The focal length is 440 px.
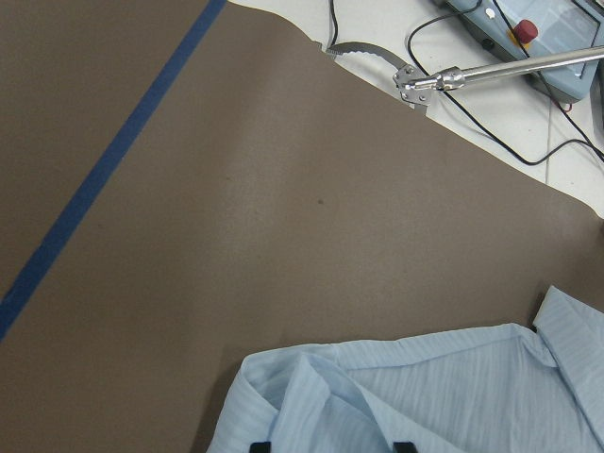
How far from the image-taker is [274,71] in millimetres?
307

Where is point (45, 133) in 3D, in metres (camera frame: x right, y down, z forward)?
(-0.137, -0.051, 0.233)

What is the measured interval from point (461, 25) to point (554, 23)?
148 mm

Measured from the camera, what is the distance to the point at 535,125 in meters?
0.574

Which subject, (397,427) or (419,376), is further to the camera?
(419,376)

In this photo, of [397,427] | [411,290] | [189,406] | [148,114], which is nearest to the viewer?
[189,406]

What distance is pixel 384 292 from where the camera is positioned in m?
0.276

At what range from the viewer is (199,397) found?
21.5cm

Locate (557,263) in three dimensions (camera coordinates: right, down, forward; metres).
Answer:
(0.199, 0.027, 0.342)

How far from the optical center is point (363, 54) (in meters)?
0.488

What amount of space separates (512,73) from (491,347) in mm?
378

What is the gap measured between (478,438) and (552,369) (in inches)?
3.31

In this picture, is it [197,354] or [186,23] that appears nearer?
[197,354]

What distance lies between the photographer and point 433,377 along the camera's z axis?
267 millimetres

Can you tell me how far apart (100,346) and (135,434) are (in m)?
0.043

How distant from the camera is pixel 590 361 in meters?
0.312

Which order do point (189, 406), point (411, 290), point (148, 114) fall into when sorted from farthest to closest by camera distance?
point (411, 290) > point (148, 114) > point (189, 406)

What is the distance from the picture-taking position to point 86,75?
25.4cm

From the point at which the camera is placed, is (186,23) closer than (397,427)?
No

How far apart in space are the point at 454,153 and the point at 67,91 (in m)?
0.270

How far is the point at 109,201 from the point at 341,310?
14.3 centimetres

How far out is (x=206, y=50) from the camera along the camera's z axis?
292 mm

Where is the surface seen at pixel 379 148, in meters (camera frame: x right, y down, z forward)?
(0.056, -0.058, 0.318)
